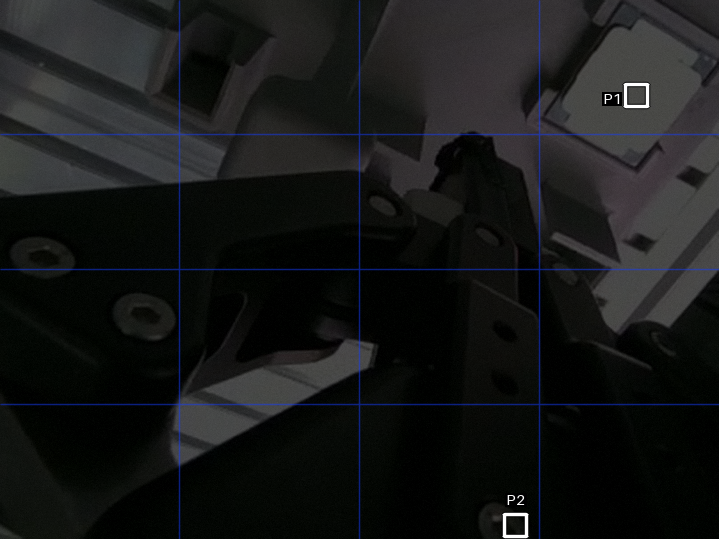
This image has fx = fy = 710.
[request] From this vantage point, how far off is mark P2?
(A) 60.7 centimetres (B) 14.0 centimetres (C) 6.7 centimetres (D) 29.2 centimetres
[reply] C
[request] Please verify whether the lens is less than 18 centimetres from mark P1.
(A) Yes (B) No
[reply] B
